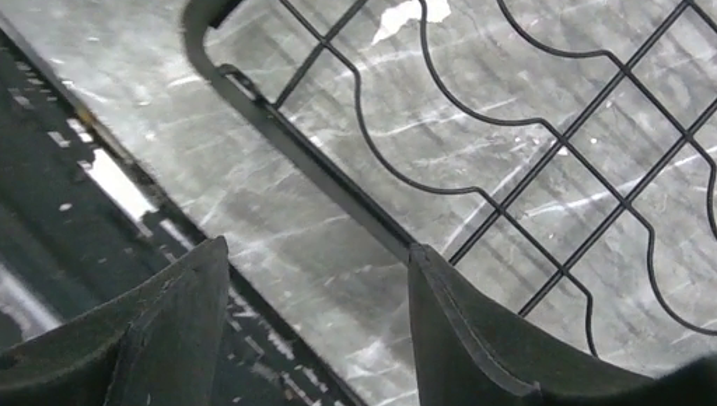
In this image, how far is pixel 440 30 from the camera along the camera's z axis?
0.797 feet

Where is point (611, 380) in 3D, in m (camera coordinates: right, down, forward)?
(0.029, 0.020, 0.071)

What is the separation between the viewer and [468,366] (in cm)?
7.7

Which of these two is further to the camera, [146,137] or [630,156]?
[630,156]

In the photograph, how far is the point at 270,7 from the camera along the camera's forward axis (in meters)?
0.234

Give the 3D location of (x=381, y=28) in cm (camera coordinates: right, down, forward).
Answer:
(0.9, -7.0, 24.0)

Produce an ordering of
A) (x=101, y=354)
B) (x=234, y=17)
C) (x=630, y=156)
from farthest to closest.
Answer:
(x=630, y=156) → (x=234, y=17) → (x=101, y=354)

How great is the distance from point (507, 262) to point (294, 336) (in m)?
0.096

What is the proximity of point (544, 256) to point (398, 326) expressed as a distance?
70 mm

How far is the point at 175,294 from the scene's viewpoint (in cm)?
10.4

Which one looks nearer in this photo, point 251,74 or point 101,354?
point 101,354

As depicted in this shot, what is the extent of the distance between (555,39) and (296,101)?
0.109m

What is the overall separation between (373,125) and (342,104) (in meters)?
0.015

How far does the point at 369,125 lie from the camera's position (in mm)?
246

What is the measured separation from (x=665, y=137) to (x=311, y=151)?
5.97 inches

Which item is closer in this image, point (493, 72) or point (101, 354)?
point (101, 354)

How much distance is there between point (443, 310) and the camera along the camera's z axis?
99 millimetres

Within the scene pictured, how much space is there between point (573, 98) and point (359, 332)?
133mm

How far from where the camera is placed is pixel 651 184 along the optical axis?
265 mm

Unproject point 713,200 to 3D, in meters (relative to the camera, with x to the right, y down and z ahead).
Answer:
(0.156, -0.001, 0.270)

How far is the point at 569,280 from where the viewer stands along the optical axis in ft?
0.881

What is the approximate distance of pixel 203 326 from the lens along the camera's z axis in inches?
4.73

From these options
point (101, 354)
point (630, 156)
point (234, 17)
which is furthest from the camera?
point (630, 156)
